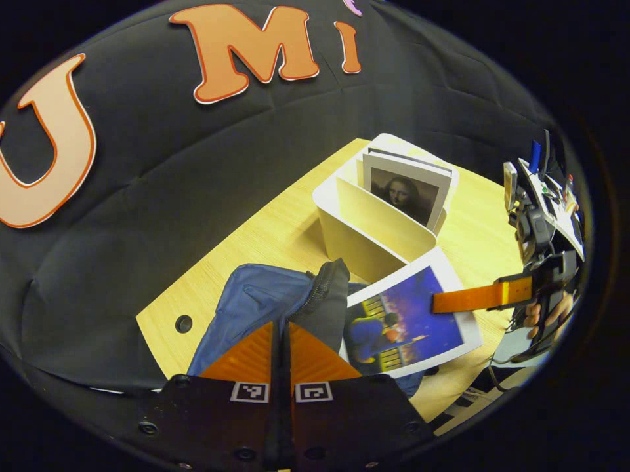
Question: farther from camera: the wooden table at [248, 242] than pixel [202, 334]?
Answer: Yes

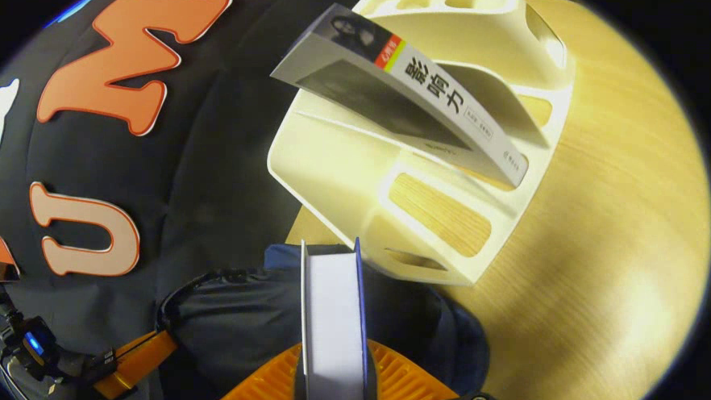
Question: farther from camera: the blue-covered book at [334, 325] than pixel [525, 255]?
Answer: No

